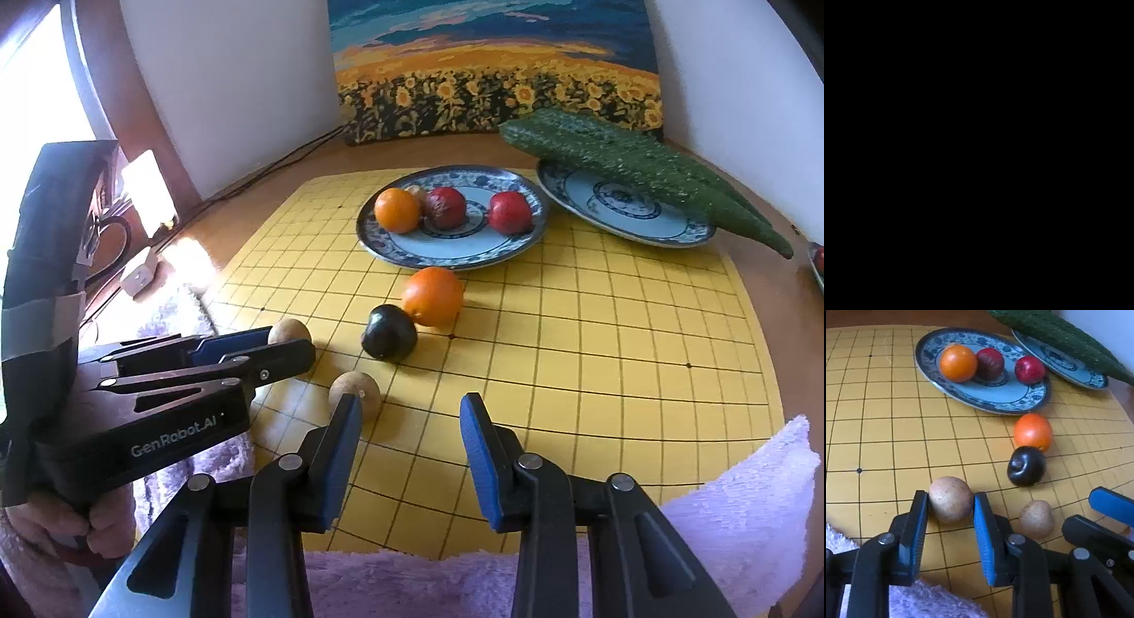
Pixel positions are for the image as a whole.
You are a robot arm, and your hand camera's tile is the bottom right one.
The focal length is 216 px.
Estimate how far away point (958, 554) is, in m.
0.113
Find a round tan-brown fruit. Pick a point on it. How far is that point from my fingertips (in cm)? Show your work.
Where the fingertips would meet: at (947, 497), depth ≈ 13.1 cm
Round tan-brown fruit: at (950, 499), depth ≈ 10.8 cm
Forward = object depth − fingertip depth = 10.8 − 13.1 = -2.3 cm
Right of the fingertips ≈ 0.2 cm
Down from the fingertips ≈ -0.5 cm
Distance = √(forward² + right² + down²) = √((-2.3)² + 0.2² + (-0.5)²) = 2.4 cm
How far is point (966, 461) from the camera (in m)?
0.151
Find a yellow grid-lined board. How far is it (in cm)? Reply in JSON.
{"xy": [851, 413], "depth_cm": 15.6}
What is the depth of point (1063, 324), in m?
0.268
